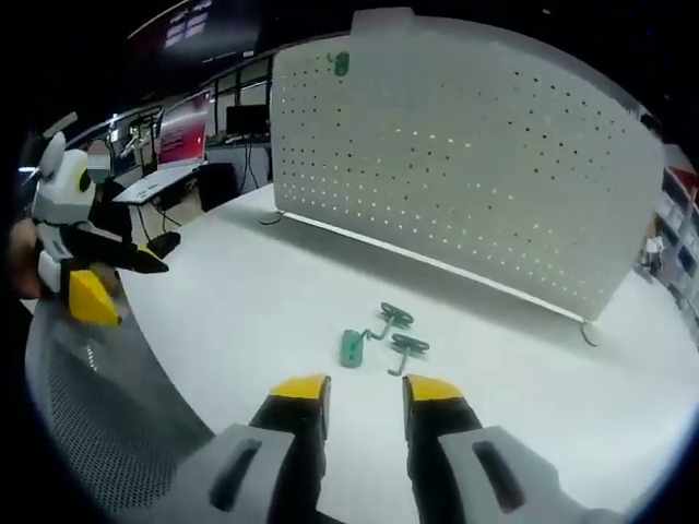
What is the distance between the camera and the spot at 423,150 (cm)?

29.1

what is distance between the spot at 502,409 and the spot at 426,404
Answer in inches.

7.6

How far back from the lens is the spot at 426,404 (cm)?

7.4

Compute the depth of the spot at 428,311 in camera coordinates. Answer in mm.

296

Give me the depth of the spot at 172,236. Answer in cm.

36.8

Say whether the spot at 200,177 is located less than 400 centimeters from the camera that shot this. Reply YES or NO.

YES

